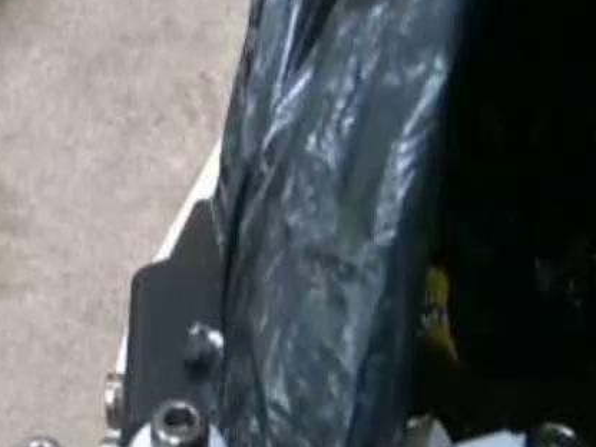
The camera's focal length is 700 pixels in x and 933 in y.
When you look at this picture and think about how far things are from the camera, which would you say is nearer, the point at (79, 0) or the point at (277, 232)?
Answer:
point at (277, 232)
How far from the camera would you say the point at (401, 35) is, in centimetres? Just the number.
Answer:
9.0
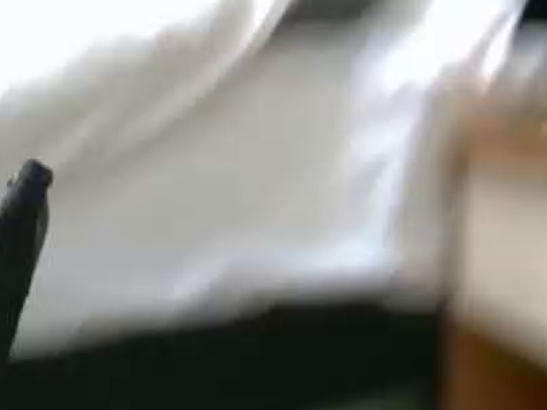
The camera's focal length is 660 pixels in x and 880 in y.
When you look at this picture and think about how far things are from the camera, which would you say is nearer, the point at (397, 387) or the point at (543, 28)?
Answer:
point at (397, 387)
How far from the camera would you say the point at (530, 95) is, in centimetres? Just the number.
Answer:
82.5
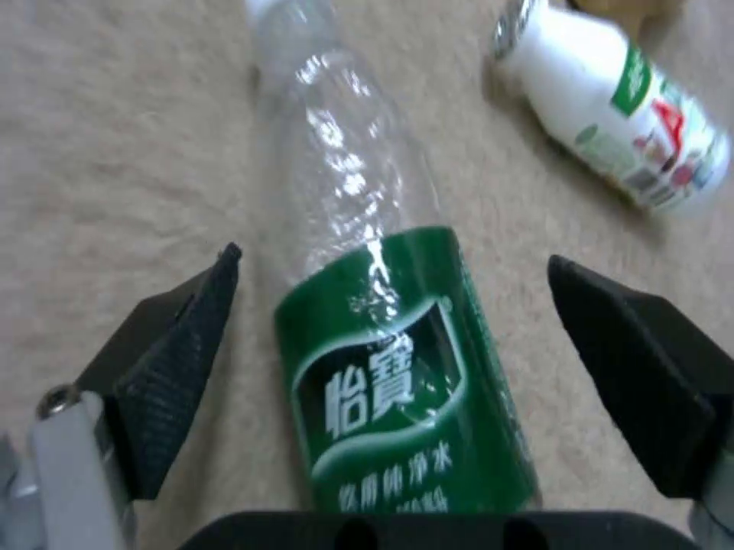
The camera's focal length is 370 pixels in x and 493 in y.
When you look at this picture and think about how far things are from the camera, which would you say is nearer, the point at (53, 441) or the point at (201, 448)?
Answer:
point at (53, 441)
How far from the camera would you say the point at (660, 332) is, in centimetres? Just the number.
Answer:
8.4
